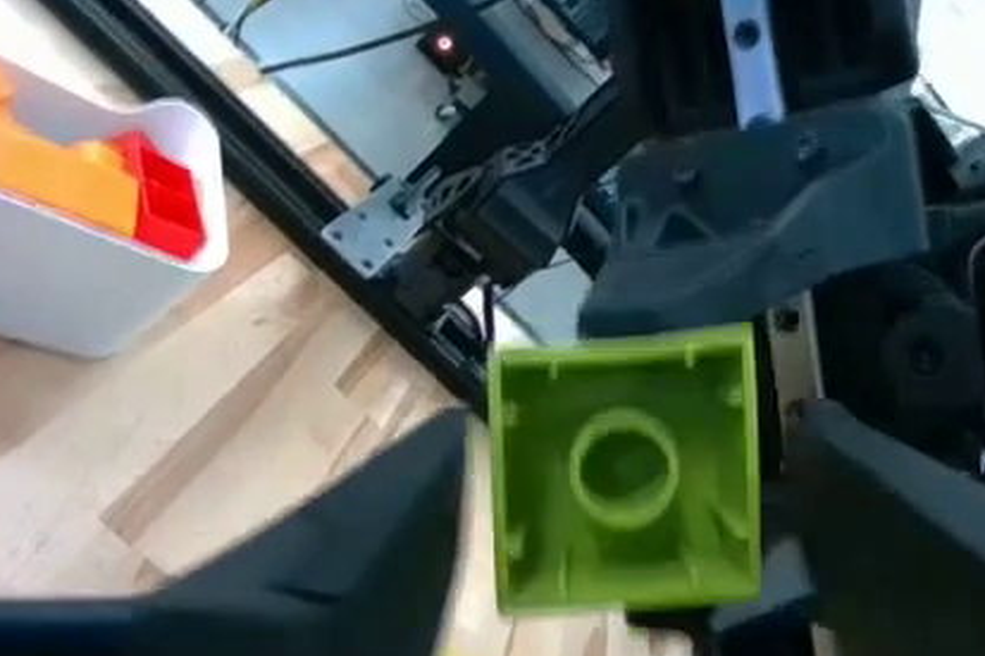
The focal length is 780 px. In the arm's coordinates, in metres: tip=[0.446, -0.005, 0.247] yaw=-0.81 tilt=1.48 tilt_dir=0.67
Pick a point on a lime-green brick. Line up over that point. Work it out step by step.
Lime-green brick: at (623, 416)
Going straight down, the gripper lands at: (629, 435)
Gap right in the picture ≈ -0.006 m
Gap up in the picture ≈ -0.003 m
Picture right, in the arm's axes = (cos(yaw), sin(yaw)) = (cos(-0.81), sin(-0.81)) = (0.689, -0.724)
Picture up, in the arm's axes = (-sin(yaw), cos(yaw)) = (0.724, 0.689)
Move = gap right * picture right + gap up * picture up = -0.006 * (0.689, -0.724) + (-0.003) * (0.724, 0.689) = (-0.006, 0.002) m
Goal = tip + move = (0.446, -0.005) + (-0.006, 0.002) = (0.440, -0.003) m
Length of the move = sqrt((-0.006)^2 + 0.002^2) = 0.006 m
Already lined up (within 0.02 m)? 0.006 < 0.02, so yes
